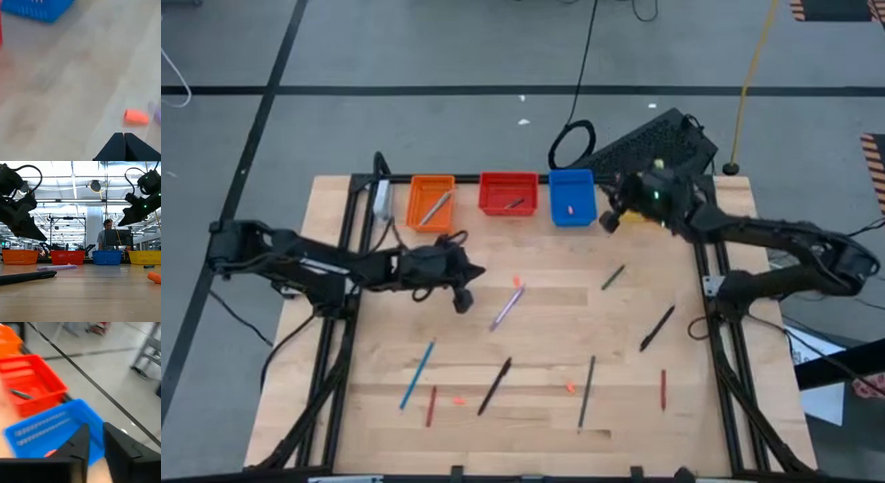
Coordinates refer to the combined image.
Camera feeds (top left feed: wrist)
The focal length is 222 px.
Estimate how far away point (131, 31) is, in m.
0.304
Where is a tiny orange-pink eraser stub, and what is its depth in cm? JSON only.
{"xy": [136, 117], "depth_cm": 21.0}
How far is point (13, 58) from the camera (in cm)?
25.8
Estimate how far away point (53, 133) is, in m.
0.200
